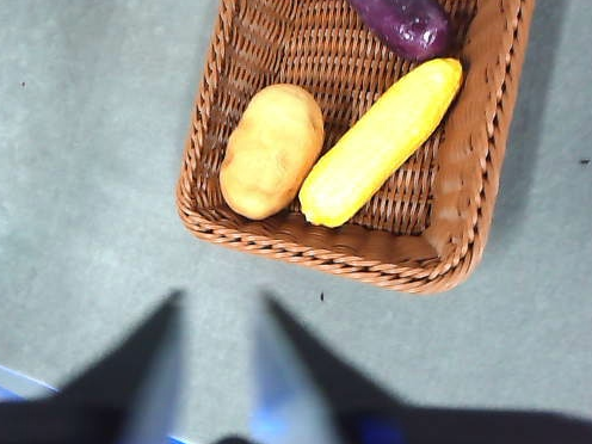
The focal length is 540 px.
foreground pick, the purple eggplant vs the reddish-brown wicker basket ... purple eggplant
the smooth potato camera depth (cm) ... 34
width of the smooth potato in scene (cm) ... 5
